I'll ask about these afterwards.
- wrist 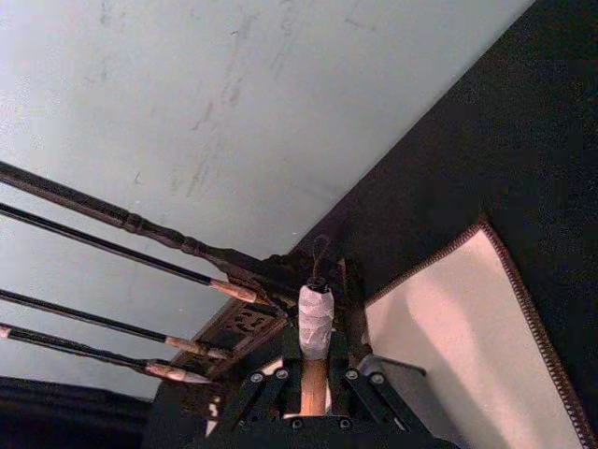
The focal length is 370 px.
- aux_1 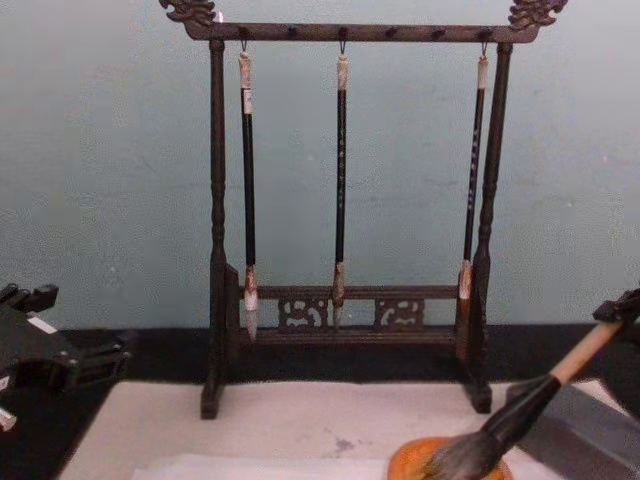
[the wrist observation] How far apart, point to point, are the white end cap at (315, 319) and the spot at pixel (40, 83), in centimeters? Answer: 36.1
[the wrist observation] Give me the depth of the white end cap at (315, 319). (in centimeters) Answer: 14.9
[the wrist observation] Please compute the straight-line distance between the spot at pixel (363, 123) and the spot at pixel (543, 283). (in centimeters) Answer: 23.0
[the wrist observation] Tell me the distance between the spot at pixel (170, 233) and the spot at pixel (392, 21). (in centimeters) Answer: 24.6
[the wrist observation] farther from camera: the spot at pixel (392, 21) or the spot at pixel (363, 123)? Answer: spot at pixel (363, 123)
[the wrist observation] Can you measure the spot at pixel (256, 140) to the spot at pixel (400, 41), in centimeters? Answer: 16.7
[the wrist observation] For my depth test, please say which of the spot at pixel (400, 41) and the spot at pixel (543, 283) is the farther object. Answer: spot at pixel (400, 41)
